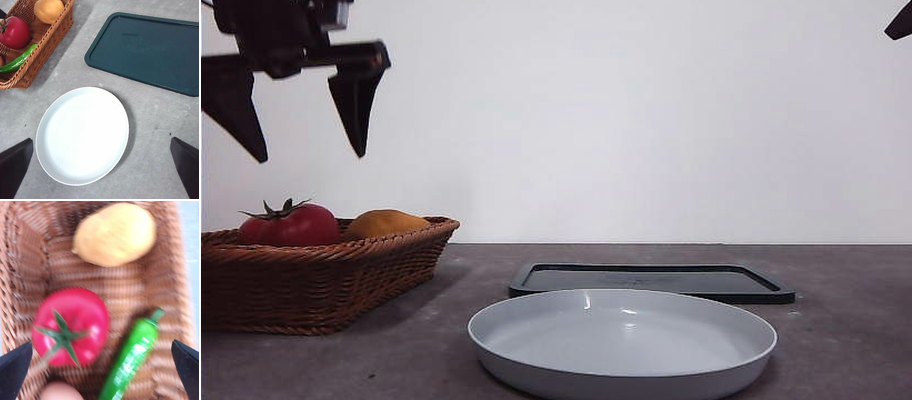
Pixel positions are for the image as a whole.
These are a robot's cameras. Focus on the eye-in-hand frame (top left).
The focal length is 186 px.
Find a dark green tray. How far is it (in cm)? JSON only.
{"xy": [159, 51], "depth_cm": 38.8}
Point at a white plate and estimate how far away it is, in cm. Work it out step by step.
Position in the image: (82, 134)
Edge pixels: (53, 179), (110, 93)
Size in the image = sqrt((110 - 53)^2 + (179 - 93)^2) = 103 px
True size ≈ 18.3 cm
Distance = focal length * true size / size in the image = 186 * 18.3 / 103 = 33.0 cm
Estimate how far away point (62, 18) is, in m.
0.446
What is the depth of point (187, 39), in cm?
37.9
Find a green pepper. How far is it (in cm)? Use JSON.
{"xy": [9, 64], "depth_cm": 45.4}
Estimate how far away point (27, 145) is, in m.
0.114
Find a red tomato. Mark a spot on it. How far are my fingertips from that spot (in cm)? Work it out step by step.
Where the fingertips would meet: at (103, 143), depth ≈ 12.3 cm
Red tomato: at (13, 32), depth ≈ 47.3 cm
Forward = object depth - fingertip depth = 47.3 - 12.3 = 35.0 cm
Right of the fingertips ≈ -22.1 cm
Down from the fingertips ≈ -19.8 cm
Distance = sqrt(forward^2 + right^2 + down^2) = sqrt(35.0^2 + (-22.1)^2 + (-19.8)^2) = 45.9 cm
